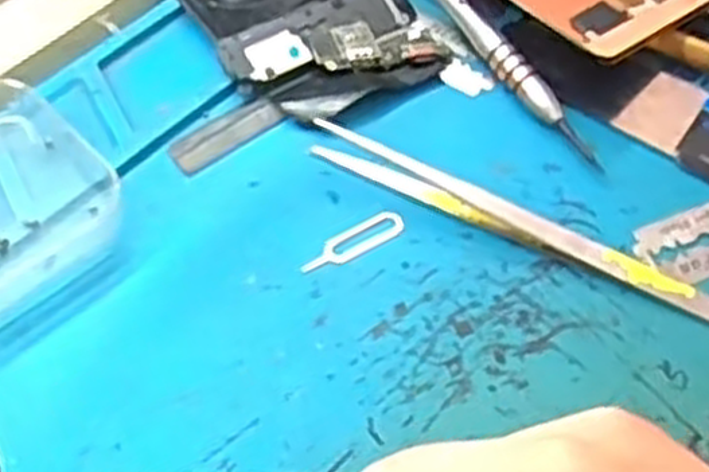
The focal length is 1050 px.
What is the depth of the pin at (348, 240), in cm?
29.5
